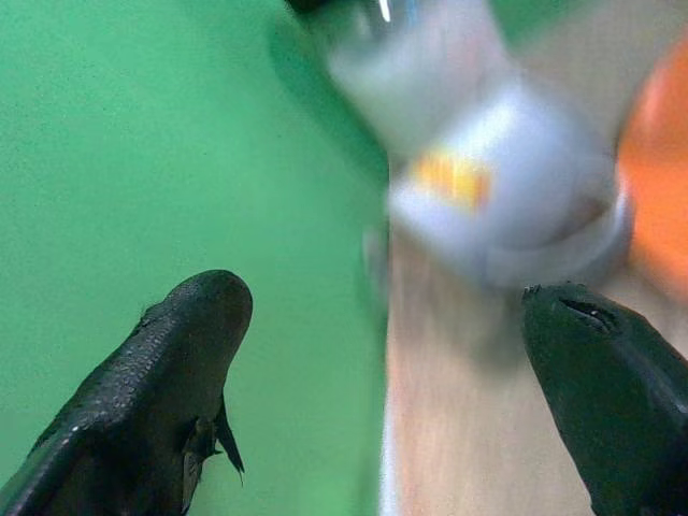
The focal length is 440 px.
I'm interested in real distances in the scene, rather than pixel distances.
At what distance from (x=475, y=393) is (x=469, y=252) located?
75 millimetres

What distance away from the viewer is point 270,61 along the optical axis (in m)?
0.28

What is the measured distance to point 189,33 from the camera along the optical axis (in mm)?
236

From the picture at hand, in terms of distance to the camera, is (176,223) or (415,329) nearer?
(176,223)

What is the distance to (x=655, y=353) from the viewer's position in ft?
0.22

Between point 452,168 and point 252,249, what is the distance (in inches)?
4.23

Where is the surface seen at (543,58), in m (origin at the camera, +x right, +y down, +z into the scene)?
(0.149, -0.153, 0.335)

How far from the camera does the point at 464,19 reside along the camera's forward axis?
26.1 centimetres

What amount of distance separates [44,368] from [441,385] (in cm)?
18.0

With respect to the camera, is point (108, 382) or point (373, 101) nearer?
point (108, 382)

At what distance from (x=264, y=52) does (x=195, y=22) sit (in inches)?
2.02

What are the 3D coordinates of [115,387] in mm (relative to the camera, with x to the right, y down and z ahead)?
(-32, 18, 61)

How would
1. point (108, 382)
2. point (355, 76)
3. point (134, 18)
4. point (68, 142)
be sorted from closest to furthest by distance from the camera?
point (108, 382) → point (68, 142) → point (134, 18) → point (355, 76)

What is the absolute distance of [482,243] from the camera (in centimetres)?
20.5

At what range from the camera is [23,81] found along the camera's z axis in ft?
0.53

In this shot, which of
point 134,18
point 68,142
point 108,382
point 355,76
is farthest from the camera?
point 355,76

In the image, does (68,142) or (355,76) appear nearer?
(68,142)

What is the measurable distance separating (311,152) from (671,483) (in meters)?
0.26

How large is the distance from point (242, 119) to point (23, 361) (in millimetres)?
164

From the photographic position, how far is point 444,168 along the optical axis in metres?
0.22

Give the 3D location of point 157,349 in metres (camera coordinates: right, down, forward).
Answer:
(-0.029, 0.014, 0.066)

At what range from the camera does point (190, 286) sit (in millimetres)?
86

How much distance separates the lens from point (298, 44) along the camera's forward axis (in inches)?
12.28
